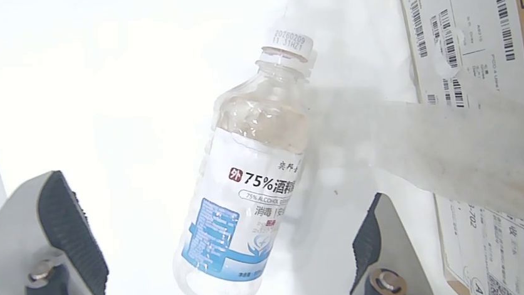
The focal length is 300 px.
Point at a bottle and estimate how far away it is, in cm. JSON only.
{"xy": [251, 168], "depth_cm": 17.0}
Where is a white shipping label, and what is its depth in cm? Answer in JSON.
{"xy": [462, 19], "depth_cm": 13.0}
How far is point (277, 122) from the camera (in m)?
0.164
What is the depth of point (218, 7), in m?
0.208
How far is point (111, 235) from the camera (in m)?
0.273
